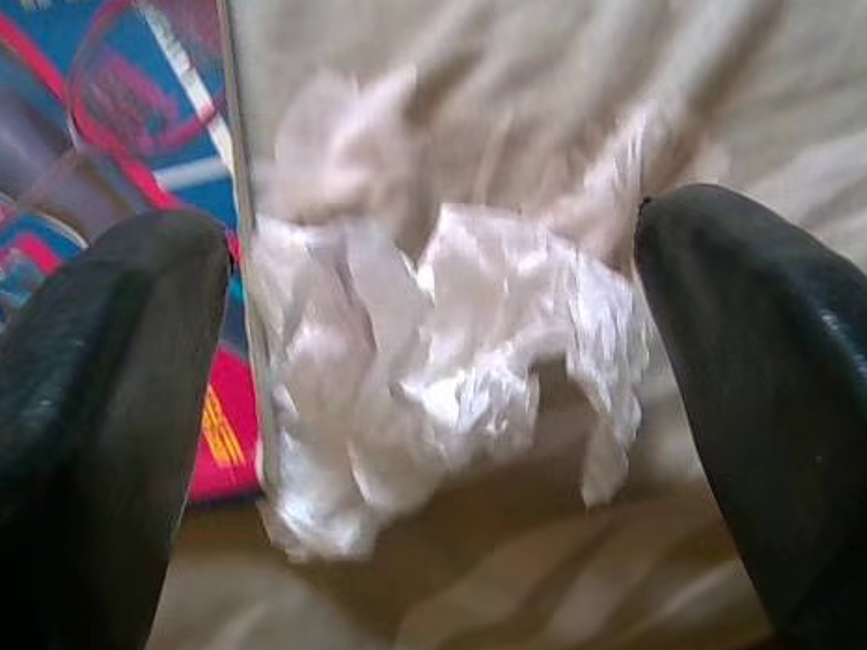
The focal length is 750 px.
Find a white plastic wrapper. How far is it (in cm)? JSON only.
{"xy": [403, 384], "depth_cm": 16.0}
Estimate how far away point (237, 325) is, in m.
0.16
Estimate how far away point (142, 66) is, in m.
0.19
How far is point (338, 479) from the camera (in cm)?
15.7
